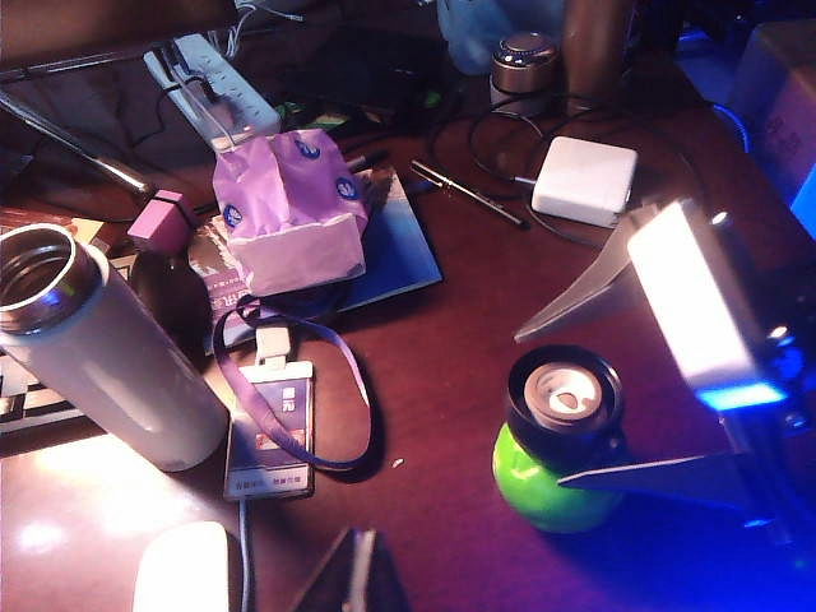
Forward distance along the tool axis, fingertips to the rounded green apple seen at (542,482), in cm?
17.5cm ahead.
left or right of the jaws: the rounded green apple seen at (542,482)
Right, I think.
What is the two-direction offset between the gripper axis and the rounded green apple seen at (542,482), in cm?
You'd move 7.8cm right and 16.7cm down.
